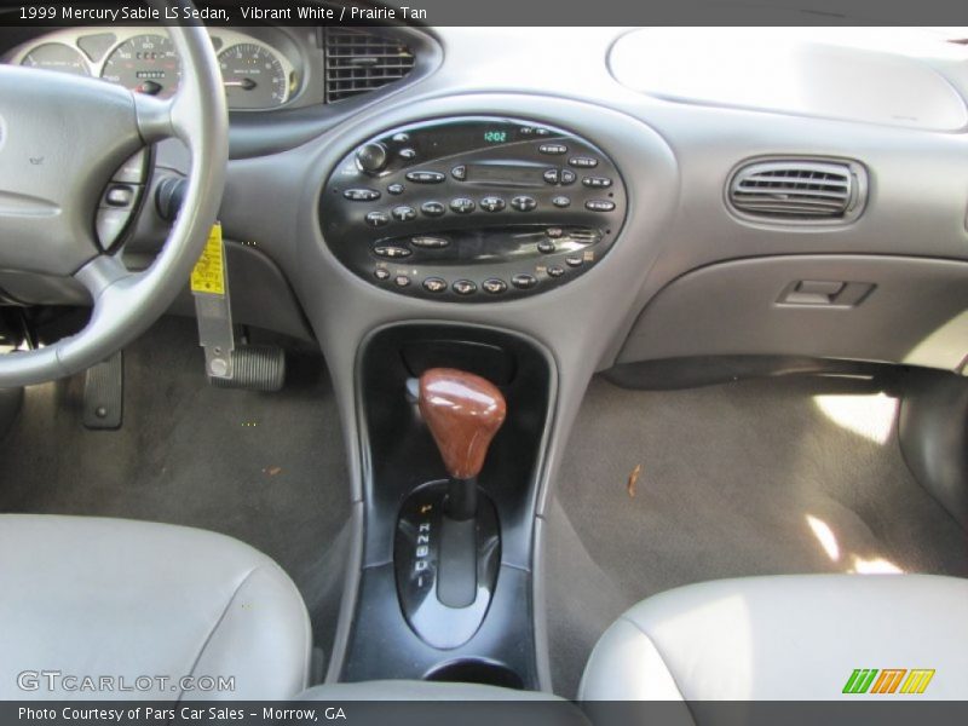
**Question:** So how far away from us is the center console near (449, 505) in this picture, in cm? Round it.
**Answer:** 122cm

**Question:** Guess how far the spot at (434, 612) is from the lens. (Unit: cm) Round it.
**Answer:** 117cm

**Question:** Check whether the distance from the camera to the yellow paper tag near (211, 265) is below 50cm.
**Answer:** nope

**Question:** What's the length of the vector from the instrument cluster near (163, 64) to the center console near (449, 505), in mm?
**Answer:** 571mm

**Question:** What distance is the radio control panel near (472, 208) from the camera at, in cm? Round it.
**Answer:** 115cm

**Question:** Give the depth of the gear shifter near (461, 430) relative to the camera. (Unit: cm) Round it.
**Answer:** 107cm

